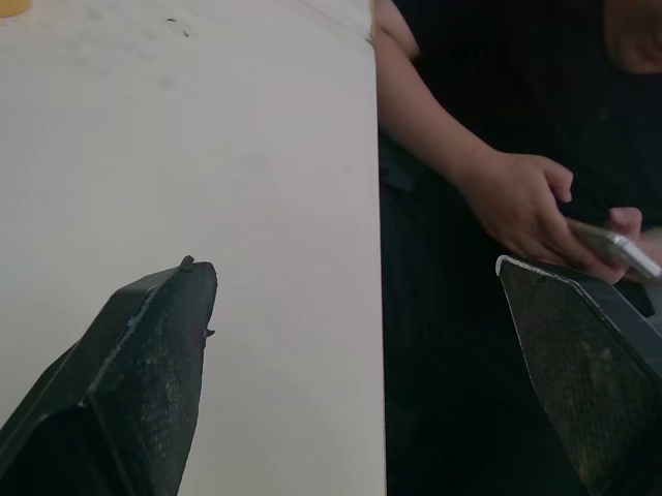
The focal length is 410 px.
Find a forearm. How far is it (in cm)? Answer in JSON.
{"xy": [412, 116], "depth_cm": 49.4}
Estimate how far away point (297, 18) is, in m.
0.33
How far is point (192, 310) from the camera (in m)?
0.09
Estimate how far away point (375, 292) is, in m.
0.20
